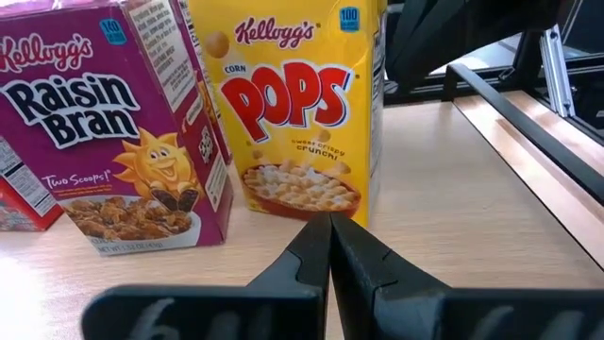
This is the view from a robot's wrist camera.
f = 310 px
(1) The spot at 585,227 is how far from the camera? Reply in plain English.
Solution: The camera is separated from the spot at 585,227 by 14.9 cm.
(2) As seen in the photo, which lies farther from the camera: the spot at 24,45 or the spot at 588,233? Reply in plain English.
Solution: Comparing the spot at 24,45 with the spot at 588,233, the object at greater depth is the spot at 588,233.
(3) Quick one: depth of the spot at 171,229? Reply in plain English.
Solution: The spot at 171,229 lies at roughly 16.0 cm from the camera.
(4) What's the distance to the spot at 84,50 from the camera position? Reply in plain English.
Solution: Measured from the camera, the spot at 84,50 is 10.6 cm away.
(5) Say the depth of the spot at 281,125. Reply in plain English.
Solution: From where the picture was taken, the spot at 281,125 is about 14.0 cm away.
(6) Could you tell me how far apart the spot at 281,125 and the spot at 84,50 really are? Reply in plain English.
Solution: The distance of the spot at 281,125 from the spot at 84,50 is about 7.8 cm.
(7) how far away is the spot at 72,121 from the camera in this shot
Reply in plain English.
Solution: Looking through the camera, the spot at 72,121 is about 12.2 cm away.
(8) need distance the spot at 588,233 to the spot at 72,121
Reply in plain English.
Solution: The spot at 588,233 and the spot at 72,121 are 23.7 cm apart.
